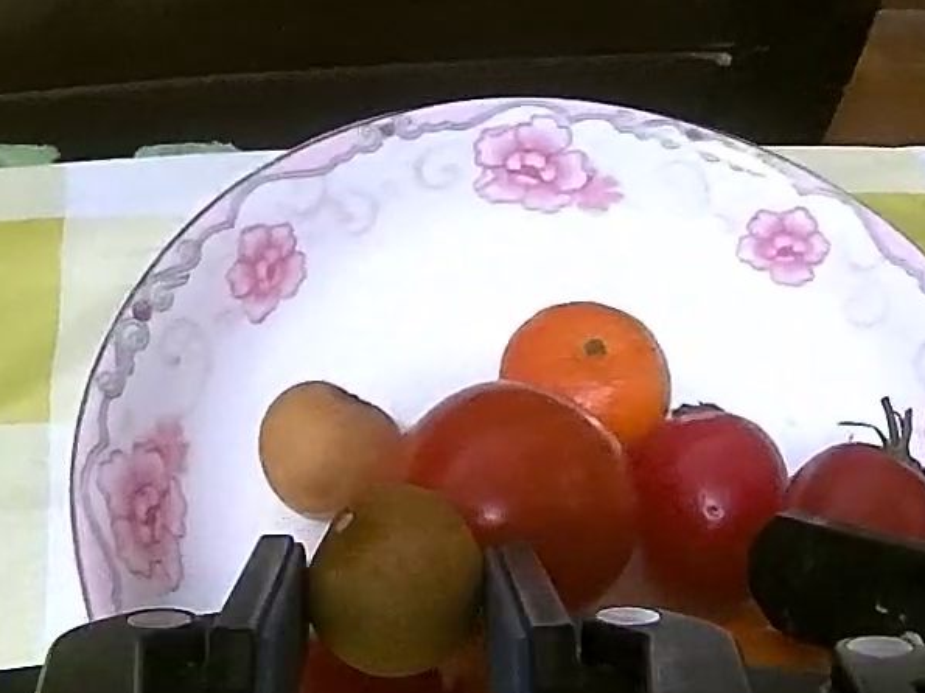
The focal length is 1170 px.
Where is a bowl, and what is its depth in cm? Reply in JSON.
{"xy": [255, 246], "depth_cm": 22.9}
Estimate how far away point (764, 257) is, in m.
0.247
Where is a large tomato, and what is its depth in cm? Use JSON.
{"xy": [520, 479], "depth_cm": 17.9}
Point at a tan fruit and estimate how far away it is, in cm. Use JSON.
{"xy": [325, 440], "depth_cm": 20.1}
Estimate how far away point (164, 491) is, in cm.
19.9
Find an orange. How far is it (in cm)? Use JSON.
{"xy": [585, 358], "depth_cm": 21.3}
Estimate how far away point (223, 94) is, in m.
0.310
